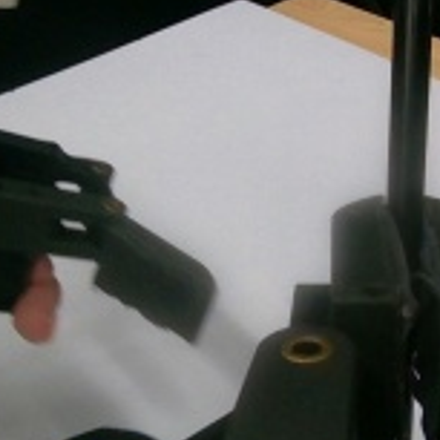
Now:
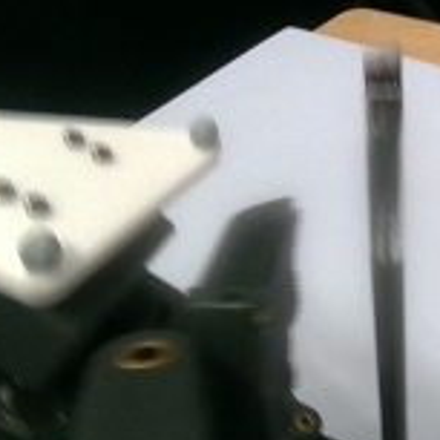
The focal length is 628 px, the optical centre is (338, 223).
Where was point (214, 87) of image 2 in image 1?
[156, 45]
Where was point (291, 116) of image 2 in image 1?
[232, 85]
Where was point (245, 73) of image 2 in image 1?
[191, 37]
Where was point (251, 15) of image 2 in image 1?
out of view
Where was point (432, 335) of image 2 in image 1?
hidden
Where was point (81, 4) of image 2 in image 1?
out of view
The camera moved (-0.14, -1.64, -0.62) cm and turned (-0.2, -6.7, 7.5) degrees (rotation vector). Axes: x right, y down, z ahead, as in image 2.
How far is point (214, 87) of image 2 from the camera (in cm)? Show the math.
Match in image 1: (156, 45)
Lens distortion: small
Without the rotation = (156, 45) rotated by (0.2, 6.7, -7.5) degrees = (212, 68)
Shift in y = 68 − 87 = -19 px
Pixels from centre = 68 − 223 = -155 px
Depth = (focal length × move down − pixels from centre × move ahead) / shift = (628 × (-1.64) − (-155) × (-0.62)) / (-19) = (-1029.92 − 96.1) / (-19) = -1126.02 / (-19) = 59.3 cm
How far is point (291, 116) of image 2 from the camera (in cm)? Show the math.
Match in image 1: (232, 85)
Lens distortion: small
Without the rotation = (232, 85) rotated by (0.2, 6.7, -7.5) degrees = (289, 95)
Shift in y = 95 − 116 = -21 px
Pixels from centre = 95 − 223 = -128 px
Depth = (focal length × move down − pixels from centre × move ahead) / shift = (628 × (-1.64) − (-128) × (-0.62)) / (-21) = (-1029.92 − 79.36) / (-21) = -1109.28 / (-21) = 52.8 cm
